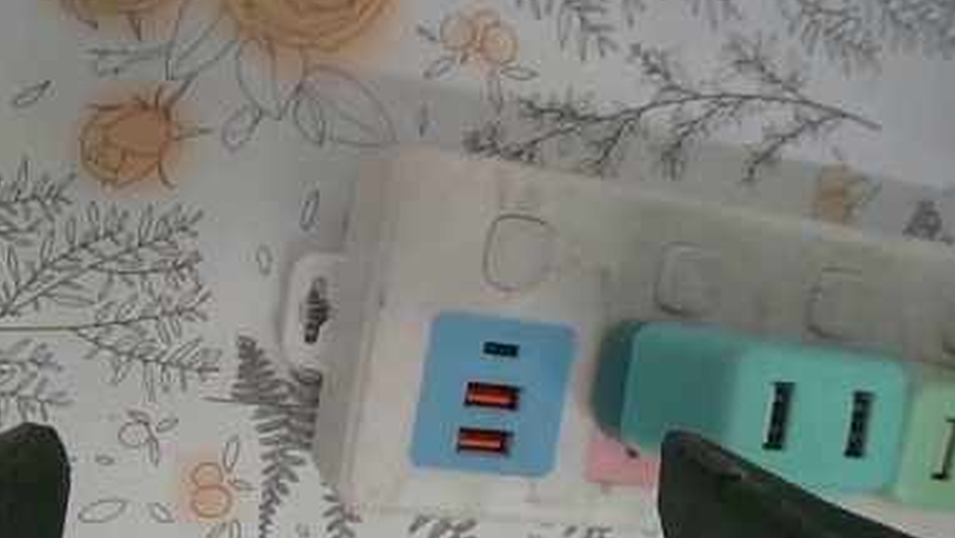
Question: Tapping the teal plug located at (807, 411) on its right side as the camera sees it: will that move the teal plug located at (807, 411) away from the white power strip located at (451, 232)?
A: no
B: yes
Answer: A

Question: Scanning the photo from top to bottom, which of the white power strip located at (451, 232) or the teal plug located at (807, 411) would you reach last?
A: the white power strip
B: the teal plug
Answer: B

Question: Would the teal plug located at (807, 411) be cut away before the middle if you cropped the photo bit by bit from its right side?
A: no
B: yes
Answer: B

